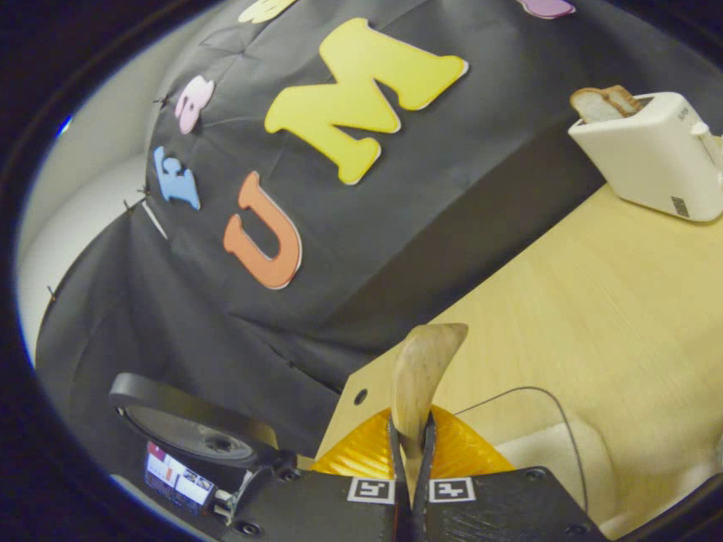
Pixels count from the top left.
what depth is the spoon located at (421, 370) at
approximately 4.2 inches
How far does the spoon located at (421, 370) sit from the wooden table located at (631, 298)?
approximately 11.5 inches
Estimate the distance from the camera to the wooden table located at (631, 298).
approximately 7.8 inches
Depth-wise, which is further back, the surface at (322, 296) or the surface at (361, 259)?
the surface at (322, 296)
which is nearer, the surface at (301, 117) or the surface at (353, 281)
the surface at (301, 117)
